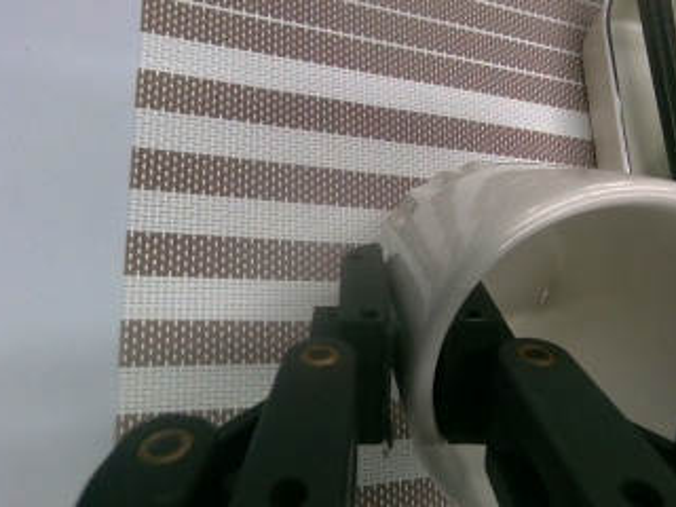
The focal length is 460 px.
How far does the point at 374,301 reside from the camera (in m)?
0.08

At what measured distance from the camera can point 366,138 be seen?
144 millimetres

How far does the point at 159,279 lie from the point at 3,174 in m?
0.04

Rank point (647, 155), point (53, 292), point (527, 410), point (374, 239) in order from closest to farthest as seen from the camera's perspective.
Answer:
1. point (527, 410)
2. point (53, 292)
3. point (374, 239)
4. point (647, 155)

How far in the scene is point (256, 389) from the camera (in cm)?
12.3

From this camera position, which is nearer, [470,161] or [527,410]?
[527,410]

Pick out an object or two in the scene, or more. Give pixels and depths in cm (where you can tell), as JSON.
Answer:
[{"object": "striped mat", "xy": [330, 159], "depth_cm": 13.9}, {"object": "tilted white cup", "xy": [594, 317]}]

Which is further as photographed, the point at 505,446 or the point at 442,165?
the point at 442,165

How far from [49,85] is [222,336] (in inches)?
3.09

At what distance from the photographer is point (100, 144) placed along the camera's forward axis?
0.397ft

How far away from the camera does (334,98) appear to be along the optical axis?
14.2cm

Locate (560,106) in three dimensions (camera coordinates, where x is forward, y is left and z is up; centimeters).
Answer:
(17.0, -8.5, 5.6)

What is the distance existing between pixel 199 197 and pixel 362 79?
0.06 m

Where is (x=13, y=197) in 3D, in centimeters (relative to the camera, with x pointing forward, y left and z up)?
(11.3, 7.9, 1.4)

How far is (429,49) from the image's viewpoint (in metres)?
0.16

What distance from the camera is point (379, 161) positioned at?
0.471ft

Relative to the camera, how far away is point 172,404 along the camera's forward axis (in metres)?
0.12

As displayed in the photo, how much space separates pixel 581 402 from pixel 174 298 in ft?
0.32
